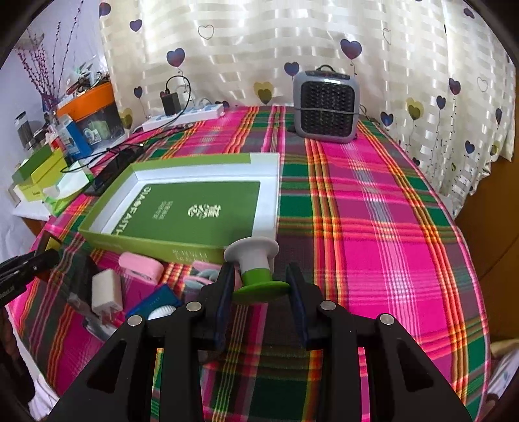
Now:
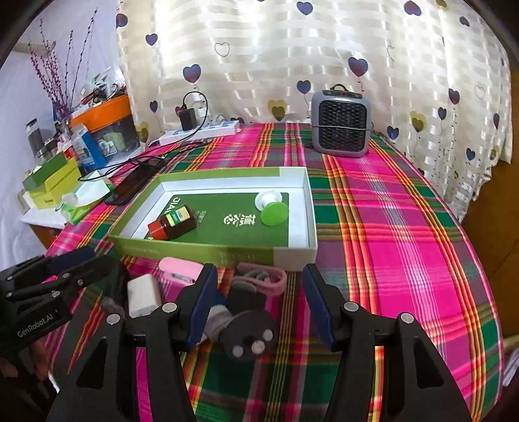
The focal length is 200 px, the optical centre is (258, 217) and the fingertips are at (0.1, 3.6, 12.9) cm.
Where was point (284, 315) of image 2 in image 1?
[237, 320]
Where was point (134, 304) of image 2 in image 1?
[96, 299]
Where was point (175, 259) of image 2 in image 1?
[133, 255]
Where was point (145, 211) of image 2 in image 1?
[117, 202]
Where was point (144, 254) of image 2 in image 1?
[111, 248]
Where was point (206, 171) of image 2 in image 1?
[179, 158]
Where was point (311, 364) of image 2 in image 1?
[263, 376]
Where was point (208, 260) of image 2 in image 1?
[166, 256]
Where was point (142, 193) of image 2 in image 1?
[114, 184]
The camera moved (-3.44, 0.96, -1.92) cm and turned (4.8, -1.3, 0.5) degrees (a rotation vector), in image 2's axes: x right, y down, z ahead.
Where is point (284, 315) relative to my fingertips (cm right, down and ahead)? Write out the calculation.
Same point in image 1: (237, 320)
Lens distortion: too large to triangulate
Depth by eye: about 15.3 cm
Right of the camera: about 2.2 cm
Down from the camera: about 8.2 cm
Offset = (right, down, depth) - fingertips = (2.2, 8.2, 15.3) - (0.1, 3.6, 12.9) = (2.1, 4.6, 2.4) cm
Between the fingers? no
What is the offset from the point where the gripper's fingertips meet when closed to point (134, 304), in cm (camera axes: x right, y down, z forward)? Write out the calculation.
Same point in image 1: (96, 299)
Lens distortion: too large to triangulate
Depth by eye: about 14.4 cm
Right of the camera: about -11.3 cm
Down from the camera: about 7.9 cm
Offset = (right, down, depth) - fingertips = (-11.3, 7.9, 14.4) - (0.1, 3.6, 12.9) = (-11.4, 4.3, 1.5) cm
Between the fingers? no
